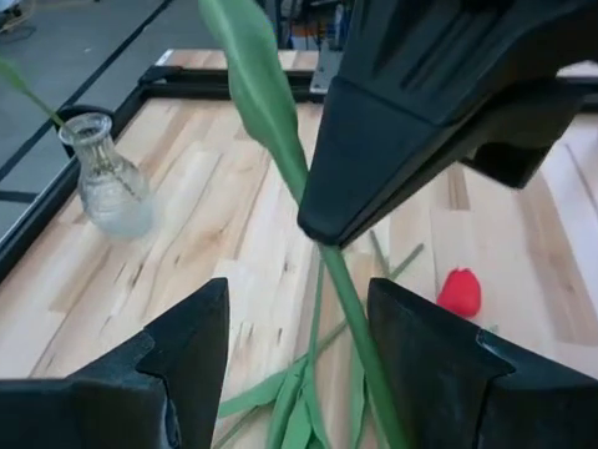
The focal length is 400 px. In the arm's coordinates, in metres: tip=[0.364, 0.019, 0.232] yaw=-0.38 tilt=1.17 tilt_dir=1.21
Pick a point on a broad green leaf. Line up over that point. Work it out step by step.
Broad green leaf: pixel (298, 430)
Where the gripper would land: (299, 298)
Offset right in the image ~ 0.002 m
Offset up in the image ~ 0.048 m, ignoring height (the point only appears below the landing spot because of the viewpoint)
Image right, in the arm's axes = (cos(yaw), sin(yaw)) = (cos(-0.38), sin(-0.38)) = (0.929, -0.371)
Image up, in the arm's axes = (-sin(yaw), cos(yaw)) = (0.371, 0.929)
Move = offset right * image right + offset up * image up = 0.002 * (0.929, -0.371) + 0.048 * (0.371, 0.929) = (0.020, 0.044) m
Goal = tip + move = (0.364, 0.019) + (0.020, 0.044) = (0.384, 0.063) m
Distance to move = sqrt(0.020**2 + 0.044**2) = 0.048 m
Already lined up (within 0.02 m)? 0.048 >= 0.02, so no
